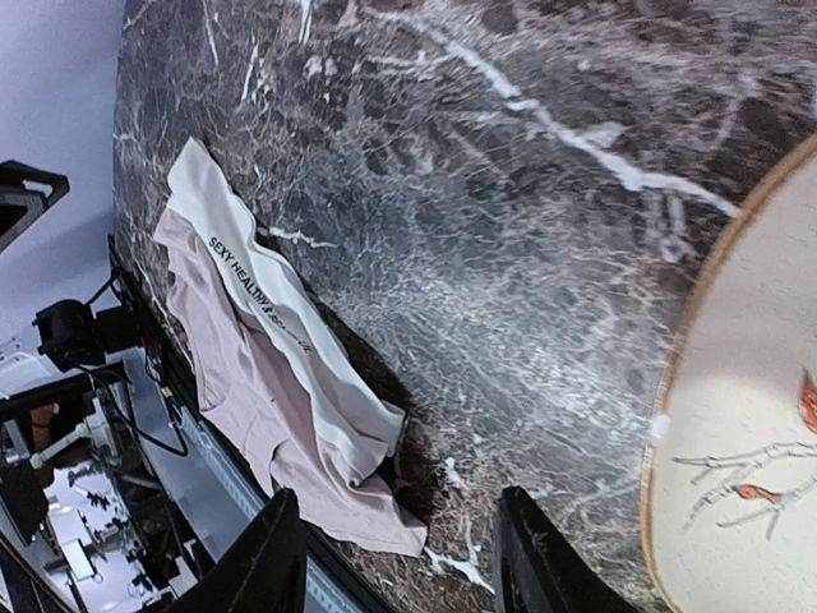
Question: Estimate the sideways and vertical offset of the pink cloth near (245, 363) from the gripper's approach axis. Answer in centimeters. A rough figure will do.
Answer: 11 centimeters to the left, 7 centimeters down

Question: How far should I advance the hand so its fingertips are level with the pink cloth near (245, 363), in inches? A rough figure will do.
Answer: approx. 7 inches

